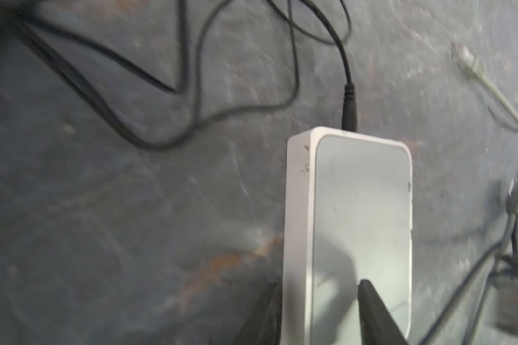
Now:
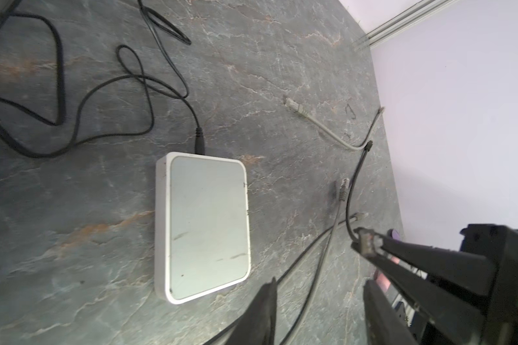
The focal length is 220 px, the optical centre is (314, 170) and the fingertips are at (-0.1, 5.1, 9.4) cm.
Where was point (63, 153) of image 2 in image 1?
[184, 139]
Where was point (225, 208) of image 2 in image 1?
[384, 226]
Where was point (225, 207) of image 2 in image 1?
[384, 224]
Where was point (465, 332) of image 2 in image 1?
out of view
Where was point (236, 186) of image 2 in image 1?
[399, 188]
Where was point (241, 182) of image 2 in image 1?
[405, 182]
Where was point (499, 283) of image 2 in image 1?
out of view
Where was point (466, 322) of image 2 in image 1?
out of view
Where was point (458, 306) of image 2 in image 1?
out of view
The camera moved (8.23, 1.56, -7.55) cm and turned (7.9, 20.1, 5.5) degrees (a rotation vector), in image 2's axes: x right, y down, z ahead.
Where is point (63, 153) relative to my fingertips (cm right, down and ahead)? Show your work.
Match in image 1: (184, 139)
Lens distortion: small
Corrected for the turn = (184, 139) rotated by (-7.9, -20.1, -5.5) degrees = (45, 186)
Shift in y = 186 - 153 = 33 px
Pixels from centre = 186 - 170 = 16 px
Depth = (focal length · move down - pixels from centre · move ahead) / shift = (220 · 1.56 - 16 · (-7.55)) / 33 = (343.2 - (-120.8)) / 33 = 464 / 33 = 14.1 cm
Right of the camera = (x - centre x) · depth / focal length = (63 - 314) · 14.1 / 220 = -16.1 cm
Down from the camera = (y - centre y) · depth / focal length = (153 - 170) · 14.1 / 220 = -1.1 cm
Offset = (right, down, depth) - fingertips = (-16.1, -1.1, 14.1) - (-0.1, 5.1, 9.4) = (-16.0, -6.2, 4.7) cm
Is that point where the fingertips would close? no
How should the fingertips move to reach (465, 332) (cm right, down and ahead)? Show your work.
Match in image 1: out of view, so can't triangulate
Estimated depth ≈ 11.9 cm
Right of the camera ≈ 8.1 cm
Down from the camera ≈ 8.2 cm
Offset = (right, down, depth) - fingertips = (8.1, 8.2, 11.9) - (-0.1, 5.1, 9.4) = (8.2, 3.1, 2.5) cm
Is that point where the fingertips would close? no
